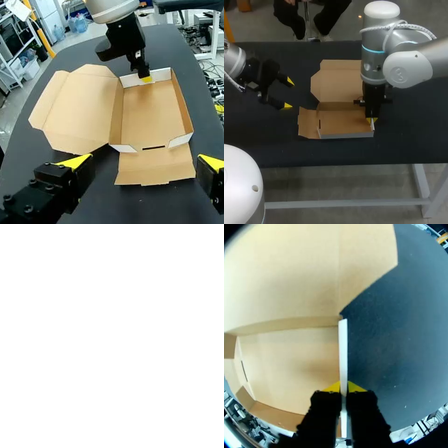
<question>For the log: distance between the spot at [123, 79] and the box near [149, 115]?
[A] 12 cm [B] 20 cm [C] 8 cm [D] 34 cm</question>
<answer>A</answer>
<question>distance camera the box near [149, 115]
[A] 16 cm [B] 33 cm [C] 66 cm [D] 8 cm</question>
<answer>B</answer>
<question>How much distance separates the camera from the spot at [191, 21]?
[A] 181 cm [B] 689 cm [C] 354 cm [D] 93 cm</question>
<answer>A</answer>
